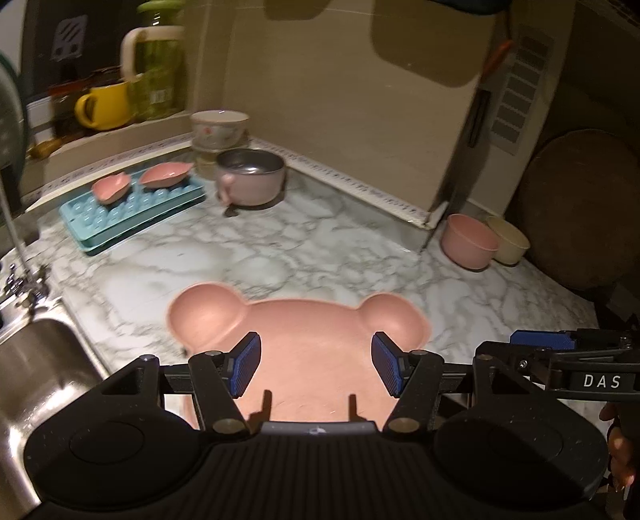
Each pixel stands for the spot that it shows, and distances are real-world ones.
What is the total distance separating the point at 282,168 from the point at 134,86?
315 mm

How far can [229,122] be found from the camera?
469 mm

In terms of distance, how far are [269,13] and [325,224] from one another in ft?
1.405

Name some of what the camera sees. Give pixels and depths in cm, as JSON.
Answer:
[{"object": "counter", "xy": [279, 255], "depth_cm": 41.2}, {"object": "bear plate", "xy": [312, 340], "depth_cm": 27.0}]

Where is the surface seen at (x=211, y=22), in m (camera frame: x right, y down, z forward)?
(-0.204, -0.475, 0.409)

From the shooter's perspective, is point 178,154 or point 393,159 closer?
point 393,159

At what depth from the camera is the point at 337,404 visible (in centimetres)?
23.7

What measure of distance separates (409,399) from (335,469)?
1.28 inches

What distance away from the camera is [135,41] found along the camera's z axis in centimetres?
30.2

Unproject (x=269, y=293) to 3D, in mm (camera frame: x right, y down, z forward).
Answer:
(-57, 30, 356)

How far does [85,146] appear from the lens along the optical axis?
35.4 centimetres

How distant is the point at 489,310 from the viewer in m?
0.412

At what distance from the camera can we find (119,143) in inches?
16.18

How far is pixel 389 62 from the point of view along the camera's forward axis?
1.202ft

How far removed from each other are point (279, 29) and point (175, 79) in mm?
224

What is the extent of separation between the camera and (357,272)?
0.418 meters

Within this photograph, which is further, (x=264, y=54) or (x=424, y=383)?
(x=264, y=54)

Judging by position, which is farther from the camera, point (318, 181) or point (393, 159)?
point (318, 181)
